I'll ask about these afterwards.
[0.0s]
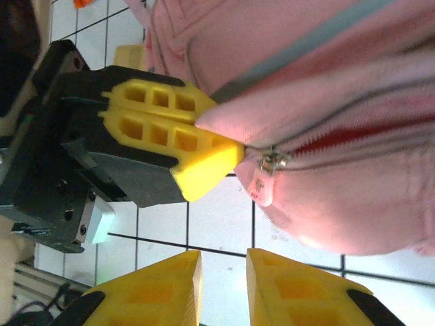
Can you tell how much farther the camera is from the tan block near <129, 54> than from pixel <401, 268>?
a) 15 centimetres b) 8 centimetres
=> a) 15 centimetres
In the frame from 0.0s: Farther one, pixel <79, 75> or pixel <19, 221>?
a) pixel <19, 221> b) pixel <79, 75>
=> b) pixel <79, 75>
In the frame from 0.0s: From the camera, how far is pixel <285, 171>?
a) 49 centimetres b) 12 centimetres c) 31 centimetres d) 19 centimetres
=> b) 12 centimetres
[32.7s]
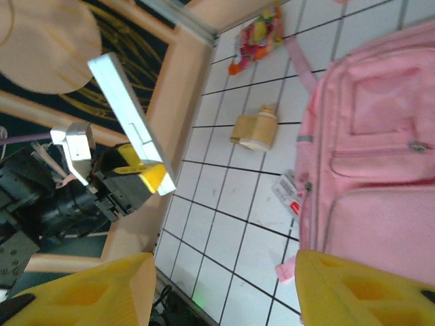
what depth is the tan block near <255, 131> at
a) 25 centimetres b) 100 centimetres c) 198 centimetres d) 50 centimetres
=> d) 50 centimetres
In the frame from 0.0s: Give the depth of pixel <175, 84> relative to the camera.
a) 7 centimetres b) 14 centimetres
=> b) 14 centimetres
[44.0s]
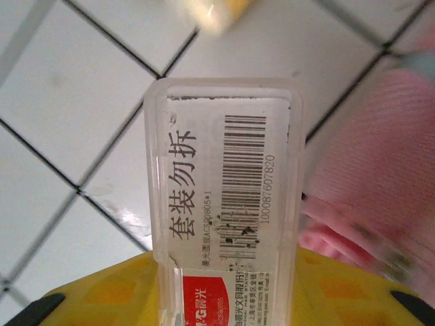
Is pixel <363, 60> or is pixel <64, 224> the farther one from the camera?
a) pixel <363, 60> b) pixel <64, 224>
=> b) pixel <64, 224>
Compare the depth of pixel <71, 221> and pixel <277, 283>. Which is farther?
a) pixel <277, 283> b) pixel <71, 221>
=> b) pixel <71, 221>
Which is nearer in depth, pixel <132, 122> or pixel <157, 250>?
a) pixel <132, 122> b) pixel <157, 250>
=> b) pixel <157, 250>
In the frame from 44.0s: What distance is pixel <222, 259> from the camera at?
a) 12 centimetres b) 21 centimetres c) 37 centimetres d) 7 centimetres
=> d) 7 centimetres
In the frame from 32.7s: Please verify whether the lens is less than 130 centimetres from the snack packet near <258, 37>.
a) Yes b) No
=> a) Yes
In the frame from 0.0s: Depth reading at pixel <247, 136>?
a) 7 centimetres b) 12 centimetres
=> b) 12 centimetres
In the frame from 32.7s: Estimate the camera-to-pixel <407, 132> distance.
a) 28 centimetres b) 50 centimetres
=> a) 28 centimetres
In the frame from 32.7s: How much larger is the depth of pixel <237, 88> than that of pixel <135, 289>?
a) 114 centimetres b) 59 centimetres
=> b) 59 centimetres
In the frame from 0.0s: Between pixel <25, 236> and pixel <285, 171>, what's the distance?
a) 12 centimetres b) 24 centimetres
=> a) 12 centimetres
